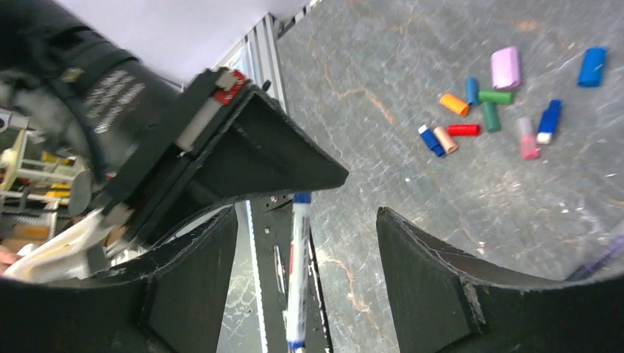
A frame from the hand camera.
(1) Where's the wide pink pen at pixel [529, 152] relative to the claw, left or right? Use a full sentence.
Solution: Horizontally, the wide pink pen at pixel [529, 152] is offset from the gripper to the right.
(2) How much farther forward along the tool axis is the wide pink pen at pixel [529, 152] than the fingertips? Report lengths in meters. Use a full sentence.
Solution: To be level with the wide pink pen at pixel [529, 152], the gripper must still advance 0.123 m.
